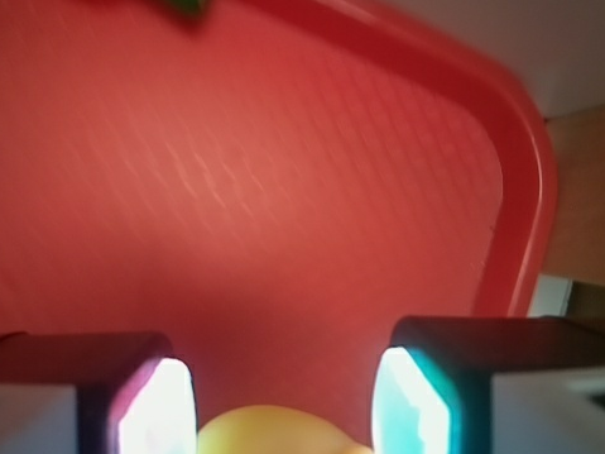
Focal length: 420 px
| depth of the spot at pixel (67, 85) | 6 in |
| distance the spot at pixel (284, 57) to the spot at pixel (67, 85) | 4 in |
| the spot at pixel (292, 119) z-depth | 7 in |
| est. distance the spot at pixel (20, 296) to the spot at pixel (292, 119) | 5 in |
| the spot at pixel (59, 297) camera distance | 6 in |
